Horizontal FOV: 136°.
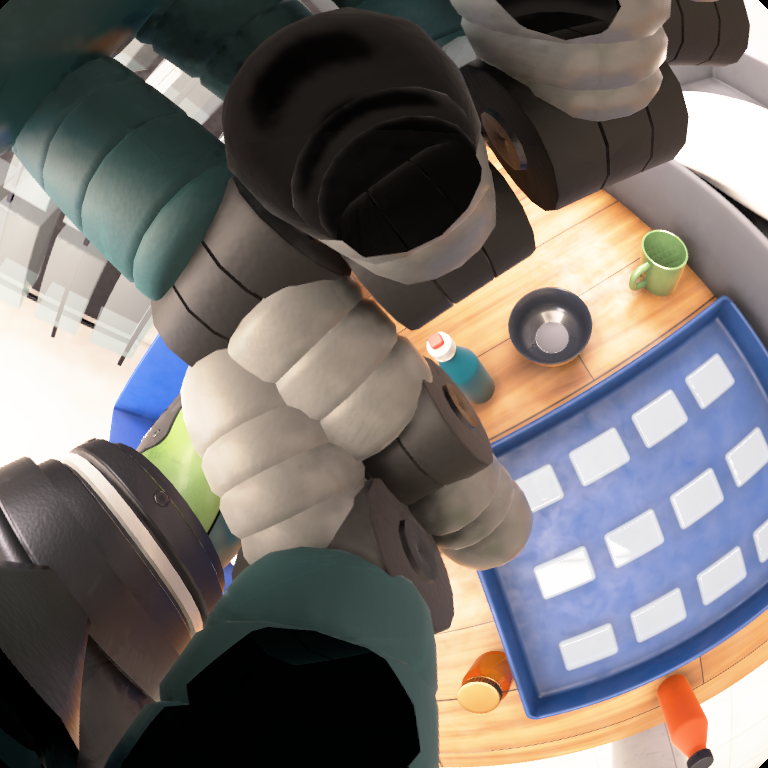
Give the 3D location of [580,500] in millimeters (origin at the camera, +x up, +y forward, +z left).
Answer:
(-153, 353, -259)

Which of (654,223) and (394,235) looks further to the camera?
(654,223)

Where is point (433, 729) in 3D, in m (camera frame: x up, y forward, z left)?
(-0.019, 0.011, -0.003)

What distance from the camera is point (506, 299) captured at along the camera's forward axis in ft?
1.675

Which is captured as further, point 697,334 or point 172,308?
point 697,334

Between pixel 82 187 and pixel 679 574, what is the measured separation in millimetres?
533

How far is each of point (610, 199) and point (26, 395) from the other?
2.652m

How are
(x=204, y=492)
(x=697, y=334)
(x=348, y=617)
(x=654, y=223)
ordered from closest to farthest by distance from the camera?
(x=348, y=617), (x=204, y=492), (x=697, y=334), (x=654, y=223)

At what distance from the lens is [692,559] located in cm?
23.4

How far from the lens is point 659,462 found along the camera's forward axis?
30.6 centimetres

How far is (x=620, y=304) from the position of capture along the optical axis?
0.399m

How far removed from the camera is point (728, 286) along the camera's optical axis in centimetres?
25.8

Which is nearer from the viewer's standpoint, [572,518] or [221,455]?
[221,455]

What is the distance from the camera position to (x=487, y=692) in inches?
9.82

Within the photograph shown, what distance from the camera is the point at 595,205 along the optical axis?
45.9cm

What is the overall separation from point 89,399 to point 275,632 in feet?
7.870

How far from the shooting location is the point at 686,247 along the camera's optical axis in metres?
0.316

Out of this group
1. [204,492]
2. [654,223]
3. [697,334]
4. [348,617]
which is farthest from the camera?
[654,223]

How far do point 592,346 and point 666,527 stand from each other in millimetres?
281

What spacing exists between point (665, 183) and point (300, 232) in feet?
1.850

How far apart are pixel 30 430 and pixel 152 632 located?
2.211 meters

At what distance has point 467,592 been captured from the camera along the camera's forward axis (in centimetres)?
39.4

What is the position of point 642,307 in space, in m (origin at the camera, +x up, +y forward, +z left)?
(0.118, 0.377, -0.398)
